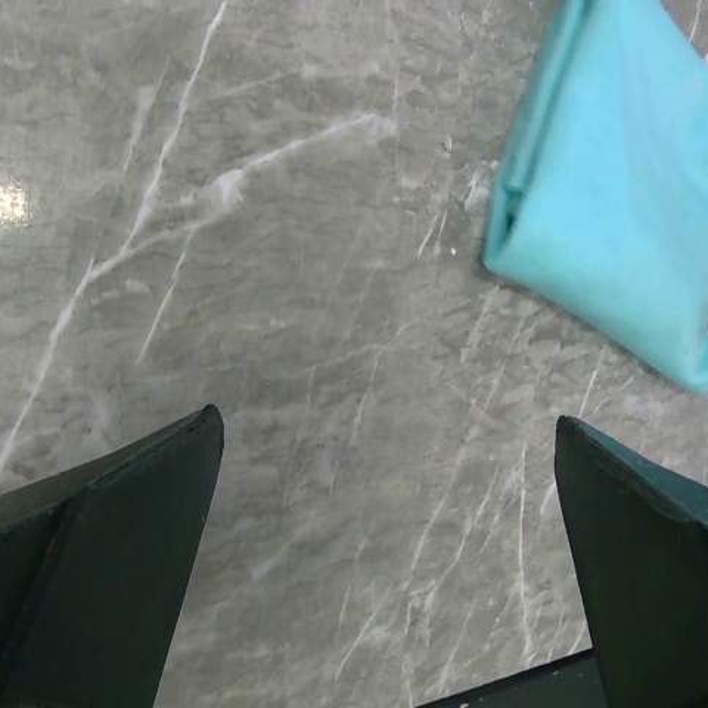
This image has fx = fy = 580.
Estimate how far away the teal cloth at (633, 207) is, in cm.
36.9
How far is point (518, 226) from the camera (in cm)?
30.2
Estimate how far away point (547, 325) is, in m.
0.351
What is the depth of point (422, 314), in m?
0.300
